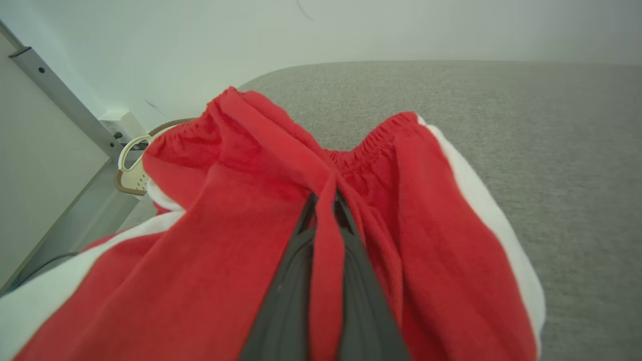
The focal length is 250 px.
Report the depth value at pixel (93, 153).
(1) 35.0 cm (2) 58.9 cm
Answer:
2
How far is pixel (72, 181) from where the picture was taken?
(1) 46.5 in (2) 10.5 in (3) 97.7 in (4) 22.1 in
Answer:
4
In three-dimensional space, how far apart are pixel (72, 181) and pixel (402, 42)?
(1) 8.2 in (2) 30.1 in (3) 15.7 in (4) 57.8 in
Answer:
2
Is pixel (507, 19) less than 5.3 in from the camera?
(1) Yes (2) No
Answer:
2
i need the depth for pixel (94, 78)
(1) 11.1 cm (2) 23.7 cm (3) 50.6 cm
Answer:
3
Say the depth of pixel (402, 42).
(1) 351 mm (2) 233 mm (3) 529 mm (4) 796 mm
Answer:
1
